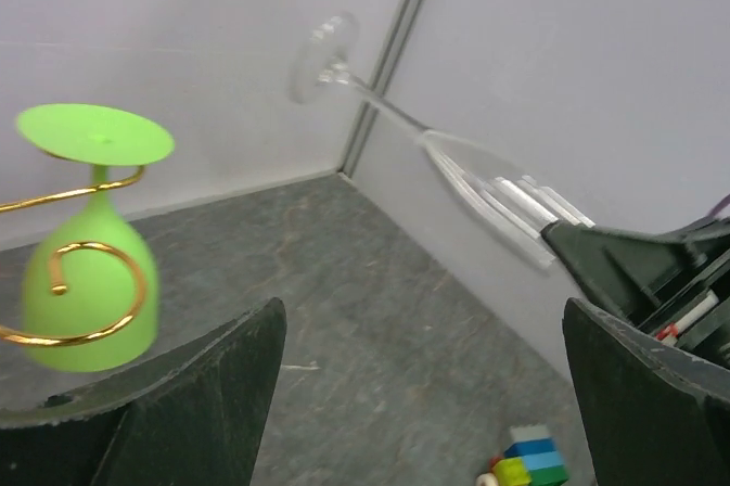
what sideways move puts the gripper in line with the gold curl at (31, 340)?
A) left: 152 mm
B) right: 152 mm
A

Forward distance along the gripper's axis, fingertips to the gold curl at (31, 340)? I need it in mm.
7 mm.

